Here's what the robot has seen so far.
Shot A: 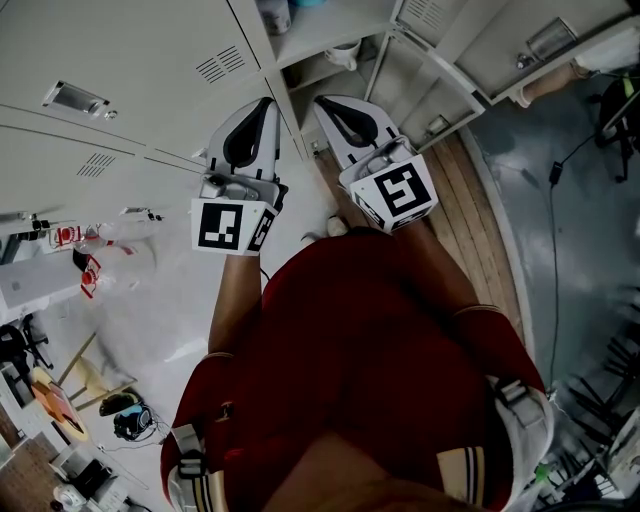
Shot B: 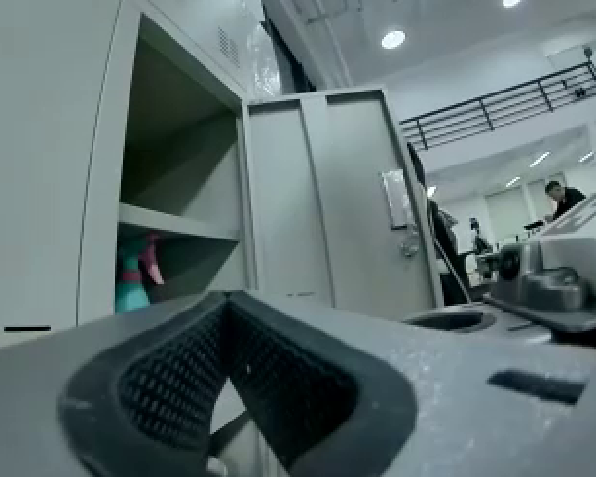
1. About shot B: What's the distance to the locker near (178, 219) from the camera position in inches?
approximately 13.9 in
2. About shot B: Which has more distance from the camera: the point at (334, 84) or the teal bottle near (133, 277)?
the point at (334, 84)
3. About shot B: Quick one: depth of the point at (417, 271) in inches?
approximately 17.8 in
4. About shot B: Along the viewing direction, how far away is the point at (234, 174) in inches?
approximately 19.9 in
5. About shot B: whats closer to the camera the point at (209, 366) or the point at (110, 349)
the point at (110, 349)
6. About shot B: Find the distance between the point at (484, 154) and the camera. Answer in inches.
approximately 236.6 in
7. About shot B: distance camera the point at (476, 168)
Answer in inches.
approximately 240.9 in
